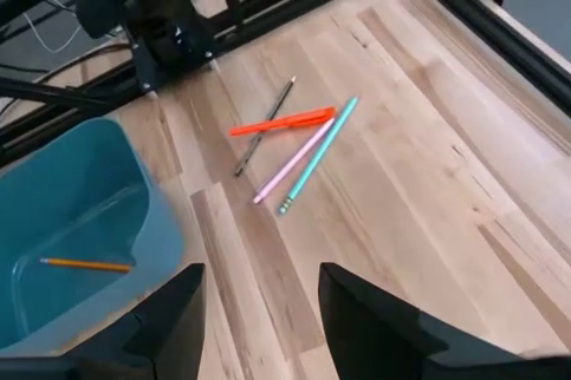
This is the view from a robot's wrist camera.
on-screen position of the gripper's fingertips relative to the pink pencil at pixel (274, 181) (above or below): below
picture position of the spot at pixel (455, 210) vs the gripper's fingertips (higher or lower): higher
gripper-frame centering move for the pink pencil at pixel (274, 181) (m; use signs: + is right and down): +0.04, +0.07
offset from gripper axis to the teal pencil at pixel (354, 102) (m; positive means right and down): +0.15, -0.02
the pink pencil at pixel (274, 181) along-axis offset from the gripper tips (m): 0.36
